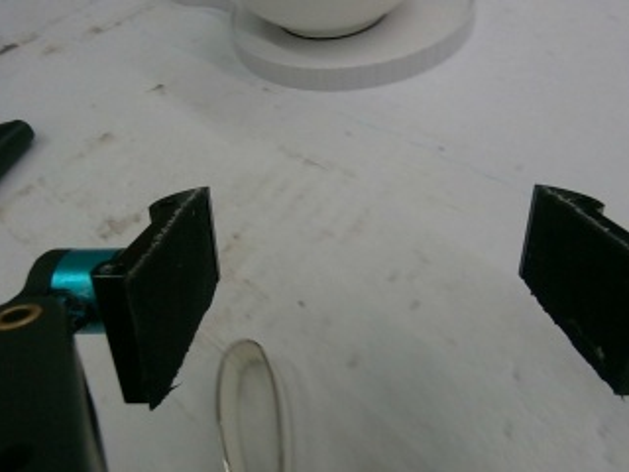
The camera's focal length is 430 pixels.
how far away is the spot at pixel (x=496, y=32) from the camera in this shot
26.4 cm.
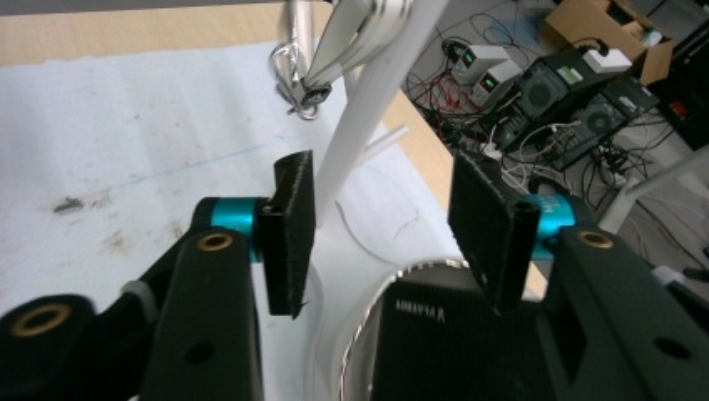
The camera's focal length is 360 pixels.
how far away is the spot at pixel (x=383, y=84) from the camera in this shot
16.9 cm.
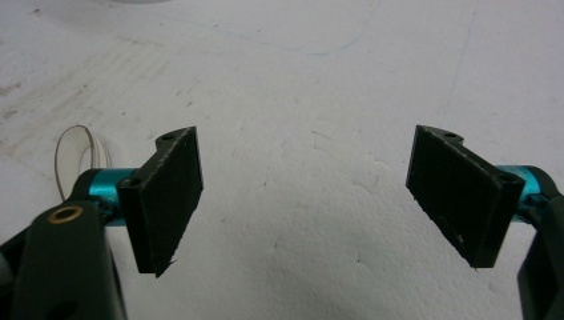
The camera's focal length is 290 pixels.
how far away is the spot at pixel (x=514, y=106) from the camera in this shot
17.0 cm.
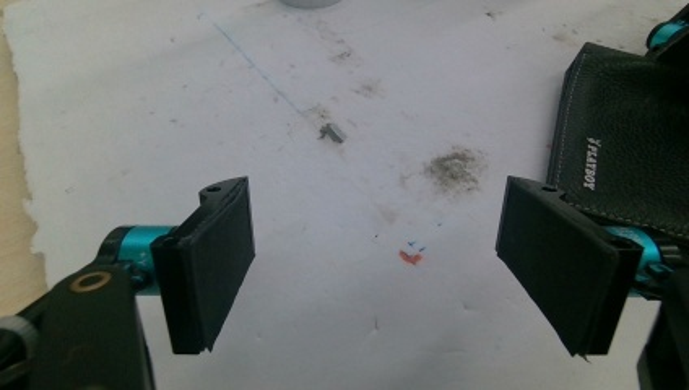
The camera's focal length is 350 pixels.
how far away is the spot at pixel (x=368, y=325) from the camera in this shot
13.1 cm.
